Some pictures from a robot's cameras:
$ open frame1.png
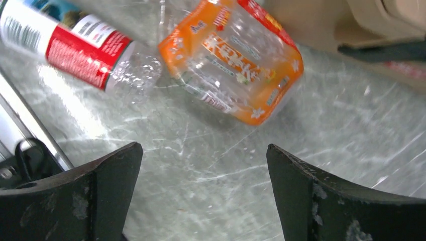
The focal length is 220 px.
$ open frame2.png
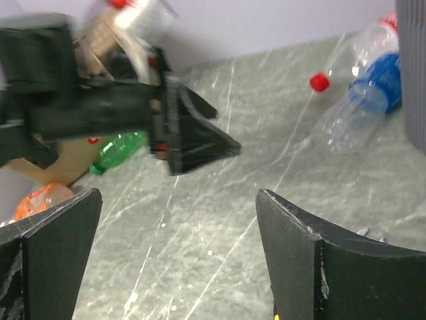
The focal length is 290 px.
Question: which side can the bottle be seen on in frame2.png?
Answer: right

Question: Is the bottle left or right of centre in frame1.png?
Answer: left

